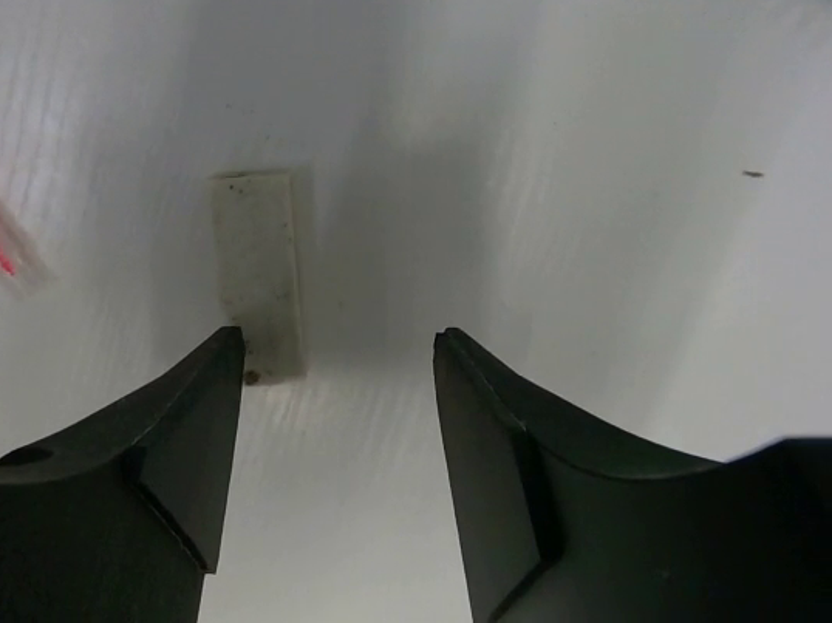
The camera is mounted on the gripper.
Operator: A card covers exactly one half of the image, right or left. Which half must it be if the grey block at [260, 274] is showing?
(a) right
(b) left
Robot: (a) right
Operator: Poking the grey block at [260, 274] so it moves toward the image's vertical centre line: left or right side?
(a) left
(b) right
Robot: (a) left
